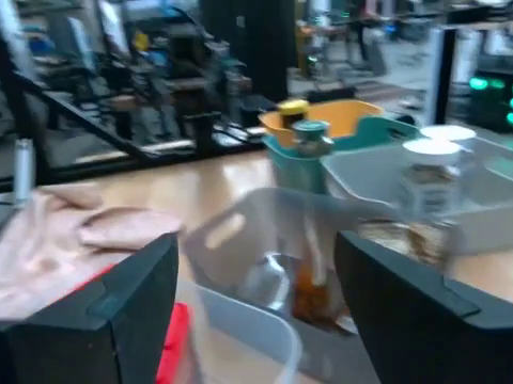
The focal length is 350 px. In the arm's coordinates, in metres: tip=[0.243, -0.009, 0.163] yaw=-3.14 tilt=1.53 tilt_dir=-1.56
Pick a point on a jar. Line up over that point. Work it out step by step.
Jar: at (431, 174)
Spot straight below the gripper: below the picture
Error right in the picture ≈ 0.186 m
Error up in the picture ≈ 0.222 m
Picture right, in the arm's axes = (cos(yaw), sin(yaw)) = (cos(-3.14), sin(-3.14)) = (-1.000, -0.002)
Picture up, in the arm's axes = (-sin(yaw), cos(yaw)) = (0.002, -1.000)
Move = error right * picture right + error up * picture up = 0.186 * (-1.000, -0.002) + 0.222 * (0.002, -1.000) = (-0.186, -0.222) m
Target = tip + move = (0.243, -0.009) + (-0.186, -0.222) = (0.057, -0.231) m
Length of the move = sqrt((-0.186)^2 + (-0.222)^2) = 0.290 m
Lined up to begin with (within 0.02 m)? 0.290 >= 0.02, so no
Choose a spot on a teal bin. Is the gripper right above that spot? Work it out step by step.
Teal bin: at (298, 171)
Spot straight below the gripper: below the picture
Error right in the picture ≈ 0.081 m
Error up in the picture ≈ 0.347 m
Picture right, in the arm's axes = (cos(yaw), sin(yaw)) = (cos(-3.14), sin(-3.14)) = (-1.000, -0.002)
Picture up, in the arm's axes = (-sin(yaw), cos(yaw)) = (0.002, -1.000)
Move = error right * picture right + error up * picture up = 0.081 * (-1.000, -0.002) + 0.347 * (0.002, -1.000) = (-0.080, -0.347) m
Target = tip + move = (0.243, -0.009) + (-0.080, -0.347) = (0.163, -0.356) m
Length of the move = sqrt((-0.080)^2 + (-0.347)^2) = 0.356 m
Lined up (within 0.02 m)? 0.356 >= 0.02, so no
